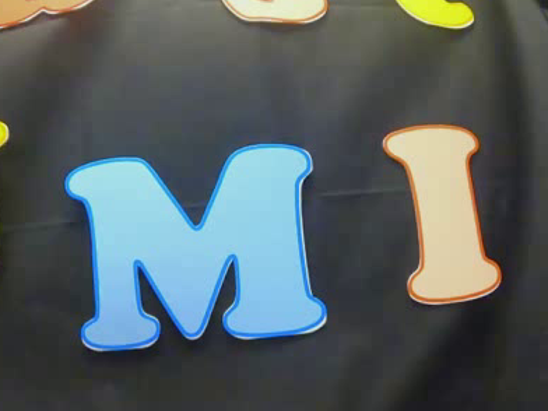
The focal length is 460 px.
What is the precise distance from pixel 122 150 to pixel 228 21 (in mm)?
305

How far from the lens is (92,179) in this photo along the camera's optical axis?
23.26 inches

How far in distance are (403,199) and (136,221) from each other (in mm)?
387

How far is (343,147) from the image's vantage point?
2.162 feet

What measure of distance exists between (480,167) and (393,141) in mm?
159

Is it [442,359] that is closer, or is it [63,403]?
[63,403]

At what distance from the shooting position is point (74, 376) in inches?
20.93

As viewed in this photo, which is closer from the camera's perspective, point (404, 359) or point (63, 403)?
point (63, 403)

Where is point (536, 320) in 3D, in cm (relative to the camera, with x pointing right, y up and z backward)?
(44.9, -18.1, -63.4)

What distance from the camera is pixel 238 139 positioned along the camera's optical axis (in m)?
0.637

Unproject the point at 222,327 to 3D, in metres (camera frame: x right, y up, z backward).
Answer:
(-0.066, -0.185, -0.578)

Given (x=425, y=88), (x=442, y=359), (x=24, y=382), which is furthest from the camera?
(x=425, y=88)

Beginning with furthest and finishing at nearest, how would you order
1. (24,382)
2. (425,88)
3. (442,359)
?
(425,88) > (442,359) > (24,382)

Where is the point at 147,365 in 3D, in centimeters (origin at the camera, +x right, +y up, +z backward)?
(-16.6, -24.4, -55.2)

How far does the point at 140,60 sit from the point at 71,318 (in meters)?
0.450

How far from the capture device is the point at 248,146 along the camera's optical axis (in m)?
0.637

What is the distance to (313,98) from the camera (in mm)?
671

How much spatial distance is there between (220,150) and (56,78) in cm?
28.7

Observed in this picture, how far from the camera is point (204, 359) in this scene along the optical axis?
566 mm

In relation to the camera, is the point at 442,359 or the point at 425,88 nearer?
the point at 442,359

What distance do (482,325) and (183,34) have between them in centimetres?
68.4

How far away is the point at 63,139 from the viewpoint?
1.961 ft

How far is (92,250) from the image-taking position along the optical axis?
0.571m
